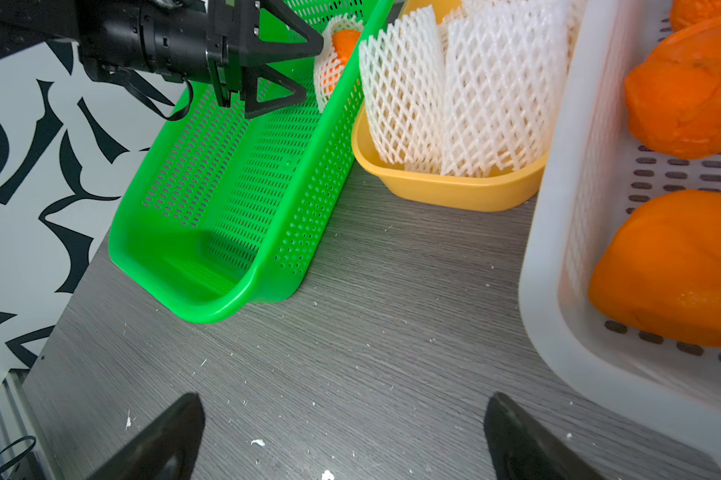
Question: Relative to the orange @ column 688, row 274, does the gripper go away from or toward it when sliding slightly right in the camera's view?
a: toward
b: away from
Answer: a

Question: Starting at the middle of the photo, does the path to the orange @ column 688, row 274 head away from or towards the right border?
a: towards
b: away from
Answer: a

